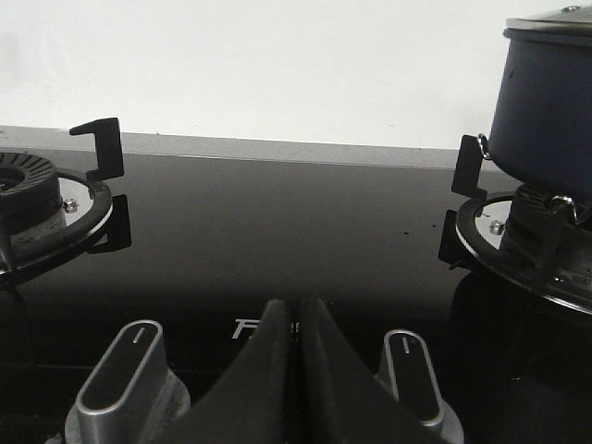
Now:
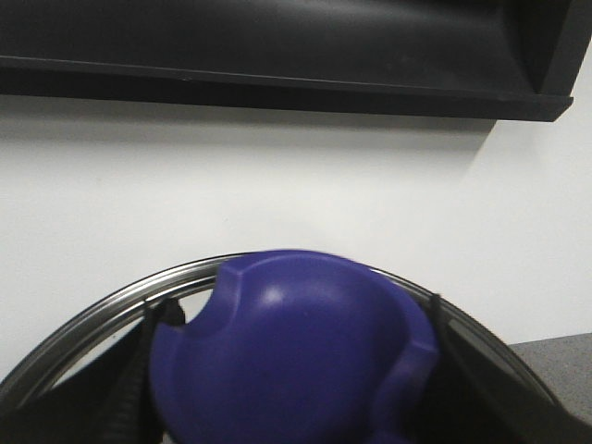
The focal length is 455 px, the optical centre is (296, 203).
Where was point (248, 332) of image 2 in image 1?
out of view
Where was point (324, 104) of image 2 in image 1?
out of view
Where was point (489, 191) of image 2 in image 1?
out of view
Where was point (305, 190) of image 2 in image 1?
out of view
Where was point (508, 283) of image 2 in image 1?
out of view
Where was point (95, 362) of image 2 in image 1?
on the gripper
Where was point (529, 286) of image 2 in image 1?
out of view
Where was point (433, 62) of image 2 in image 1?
out of view
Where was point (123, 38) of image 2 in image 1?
out of view
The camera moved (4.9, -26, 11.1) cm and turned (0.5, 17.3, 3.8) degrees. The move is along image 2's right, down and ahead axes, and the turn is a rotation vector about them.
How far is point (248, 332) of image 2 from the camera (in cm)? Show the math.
Same point in image 1: out of view, so can't triangulate
Depth by eye ≈ 10.7 cm
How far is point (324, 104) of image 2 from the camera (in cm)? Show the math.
Same point in image 1: out of view, so can't triangulate
Depth by eye ≈ 33.0 cm
